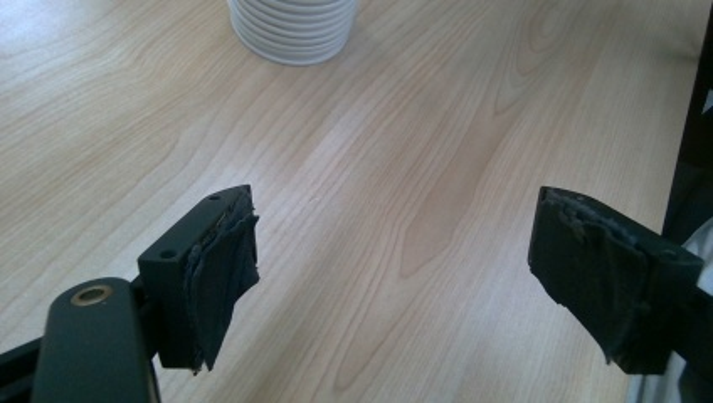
What distance is pixel <673, 262> from the camera at? Reply in plain English. By my estimate, pixel <673, 262> is 63 mm from the camera.
Between pixel <300, 237> and pixel <543, 136>, what's closest to the camera? Reply in plain English. Of pixel <300, 237> and pixel <543, 136>, the camera is closer to pixel <300, 237>.
What is the true 3D distance from pixel <554, 153> to pixel <543, 136>? Reply in plain English. The distance from pixel <554, 153> to pixel <543, 136> is 13 mm.
Please tell me the depth of pixel <564, 204> as seen from the camera. Reply in plain English. Relative to the camera, pixel <564, 204> sits at a depth of 86 mm.
Which has the larger depth value, pixel <155, 301> or pixel <554, 153>? Reply in plain English. Between pixel <554, 153> and pixel <155, 301>, the one that lies farther from the camera is pixel <554, 153>.
How far apart, point to point, are pixel <155, 301> and pixel <564, 204>? Reply in plain English. The vector from pixel <155, 301> to pixel <564, 204> has a length of 90 mm.
distance camera pixel <7, 167>
Reply in plain English. The z-distance from the camera to pixel <7, 167> is 157 mm.
